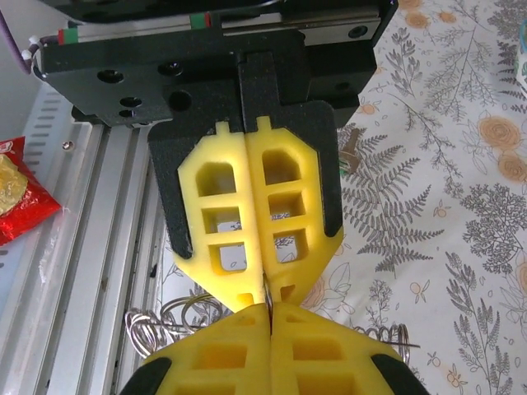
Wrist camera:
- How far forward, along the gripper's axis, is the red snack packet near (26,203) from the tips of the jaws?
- 0.17 m in the pointing direction.
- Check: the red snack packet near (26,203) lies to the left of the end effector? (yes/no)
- Yes.
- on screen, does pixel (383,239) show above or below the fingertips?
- Pixel (383,239) appears above the fingertips in the image.
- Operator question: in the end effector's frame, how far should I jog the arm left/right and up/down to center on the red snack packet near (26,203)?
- The gripper should go 0.20 m left and 0.04 m down.
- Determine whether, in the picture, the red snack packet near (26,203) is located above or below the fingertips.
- The red snack packet near (26,203) appears above the fingertips in the picture.
